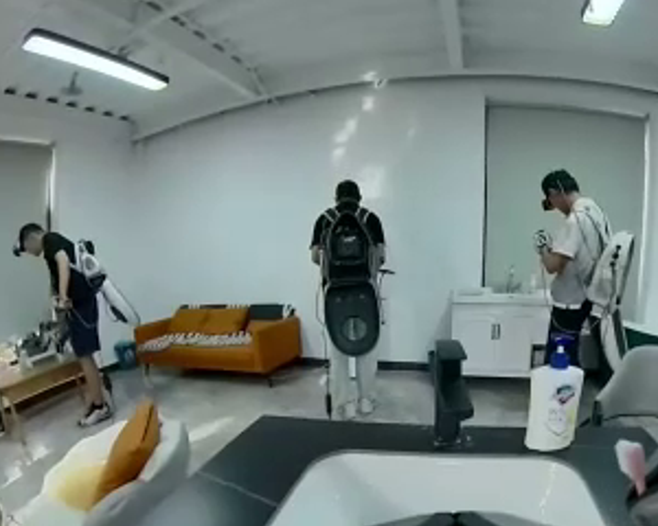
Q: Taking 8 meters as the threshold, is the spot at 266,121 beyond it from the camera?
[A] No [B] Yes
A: [A]
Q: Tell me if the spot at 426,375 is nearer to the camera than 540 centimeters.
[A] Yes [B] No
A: [A]
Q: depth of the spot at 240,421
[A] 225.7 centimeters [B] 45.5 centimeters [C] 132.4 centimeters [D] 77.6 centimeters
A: [A]
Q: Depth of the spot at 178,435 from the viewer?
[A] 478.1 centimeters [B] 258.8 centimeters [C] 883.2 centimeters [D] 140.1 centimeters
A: [D]
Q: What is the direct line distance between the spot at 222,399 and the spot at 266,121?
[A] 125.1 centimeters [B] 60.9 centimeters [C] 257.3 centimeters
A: [C]
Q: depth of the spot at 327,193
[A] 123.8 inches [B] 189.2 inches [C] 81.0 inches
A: [A]
